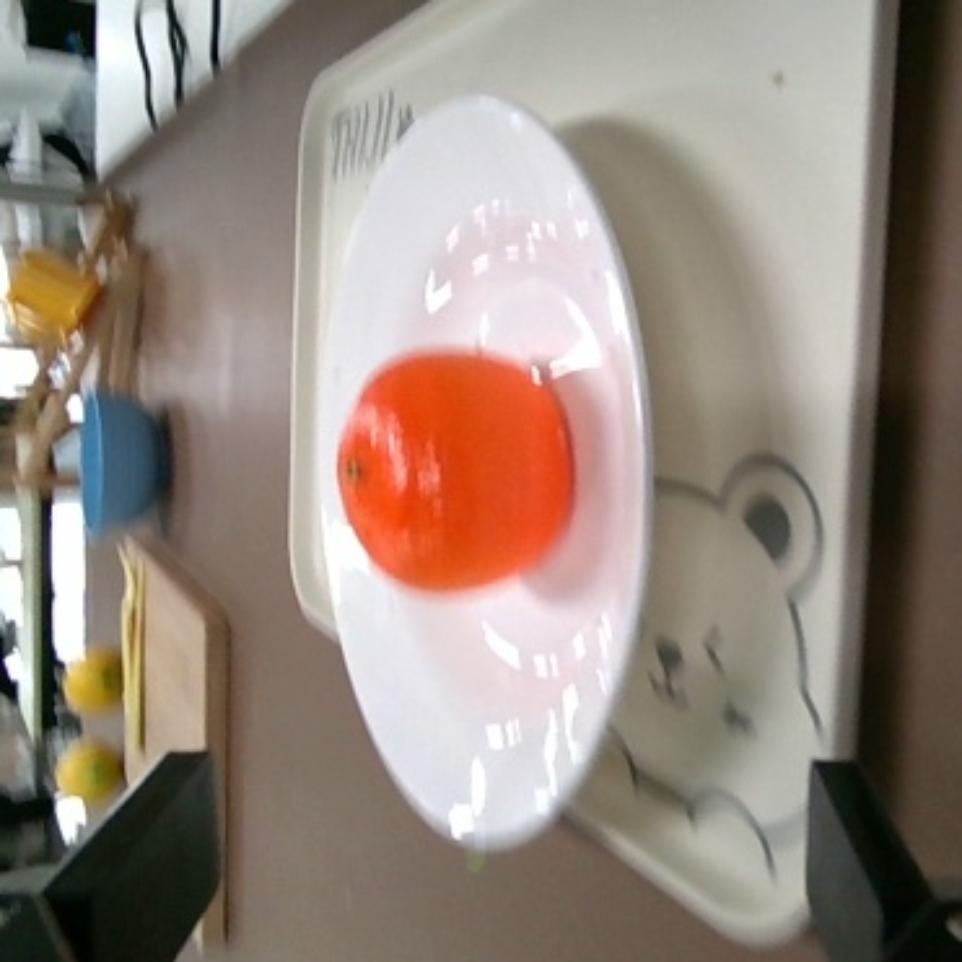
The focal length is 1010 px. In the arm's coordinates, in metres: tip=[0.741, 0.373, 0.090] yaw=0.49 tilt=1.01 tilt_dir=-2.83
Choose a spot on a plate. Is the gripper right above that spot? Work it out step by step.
Plate: pixel (506, 753)
Going straight down, the gripper lands at: (885, 700)
Gap right in the image ≈ -0.131 m
Gap up in the image ≈ -0.040 m
Image right, in the arm's axes = (cos(yaw), sin(yaw)) = (cos(0.49), sin(0.49)) = (0.882, 0.471)
Image up, in the arm's axes = (-sin(yaw), cos(yaw)) = (-0.471, 0.882)
Move = gap right * image right + gap up * image up = -0.131 * (0.882, 0.471) + (-0.040) * (-0.471, 0.882) = (-0.097, -0.097) m
Goal = tip + move = (0.741, 0.373) + (-0.097, -0.097) = (0.644, 0.276) m
Distance to move = sqrt((-0.097)^2 + (-0.097)^2) = 0.137 m
Lined up (within 0.02 m)? 0.137 >= 0.02, so no
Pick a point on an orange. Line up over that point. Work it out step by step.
Orange: pixel (457, 470)
Going straight down, the gripper lands at: (885, 700)
Gap right in the image ≈ -0.109 m
Gap up in the image ≈ 0.048 m
Image right, in the arm's axes = (cos(yaw), sin(yaw)) = (cos(0.49), sin(0.49)) = (0.882, 0.471)
Image up, in the arm's axes = (-sin(yaw), cos(yaw)) = (-0.471, 0.882)
Move = gap right * image right + gap up * image up = -0.109 * (0.882, 0.471) + 0.048 * (-0.471, 0.882) = (-0.119, -0.009) m
Goal = tip + move = (0.741, 0.373) + (-0.119, -0.009) = (0.622, 0.364) m
Distance to move = sqrt((-0.119)^2 + (-0.009)^2) = 0.119 m
Lined up already (within 0.02 m)? 0.119 >= 0.02, so no
